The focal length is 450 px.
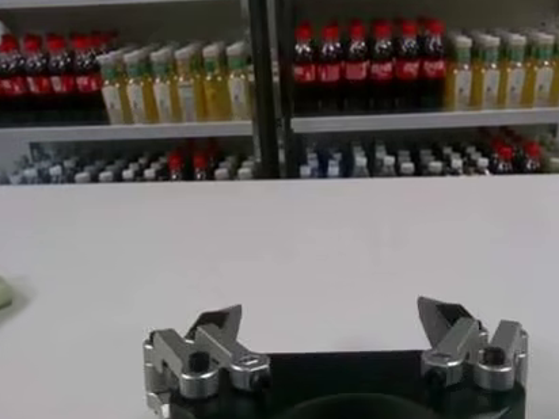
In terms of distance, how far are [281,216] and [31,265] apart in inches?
9.23

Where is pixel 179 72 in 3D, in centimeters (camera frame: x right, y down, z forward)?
(-27.7, -38.5, 128.1)

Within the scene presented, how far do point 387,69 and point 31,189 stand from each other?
92.7cm

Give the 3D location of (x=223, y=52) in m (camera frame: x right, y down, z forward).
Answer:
(-0.156, -0.445, 1.277)

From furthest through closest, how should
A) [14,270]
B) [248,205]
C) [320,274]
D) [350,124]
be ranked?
[350,124] > [248,205] > [14,270] > [320,274]

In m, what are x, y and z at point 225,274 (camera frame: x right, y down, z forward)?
(-0.043, 0.053, 0.371)

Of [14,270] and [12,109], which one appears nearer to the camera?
[14,270]

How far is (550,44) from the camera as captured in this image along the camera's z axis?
1118 mm

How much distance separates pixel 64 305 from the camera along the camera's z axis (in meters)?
0.350

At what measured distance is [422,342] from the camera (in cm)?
27.5

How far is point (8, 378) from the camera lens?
0.280m

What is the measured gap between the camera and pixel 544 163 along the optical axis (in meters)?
1.218

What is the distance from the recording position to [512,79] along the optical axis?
115.8cm

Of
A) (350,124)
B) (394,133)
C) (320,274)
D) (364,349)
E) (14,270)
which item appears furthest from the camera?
(394,133)

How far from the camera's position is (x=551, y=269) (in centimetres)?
33.5

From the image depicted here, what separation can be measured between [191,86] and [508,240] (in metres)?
1.074

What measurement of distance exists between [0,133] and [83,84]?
295mm

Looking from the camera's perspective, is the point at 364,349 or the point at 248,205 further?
the point at 248,205

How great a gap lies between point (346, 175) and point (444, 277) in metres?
1.011

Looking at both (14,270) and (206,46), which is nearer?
(14,270)

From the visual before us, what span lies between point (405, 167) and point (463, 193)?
0.803 metres

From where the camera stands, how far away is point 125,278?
0.379m

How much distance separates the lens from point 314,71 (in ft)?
4.027
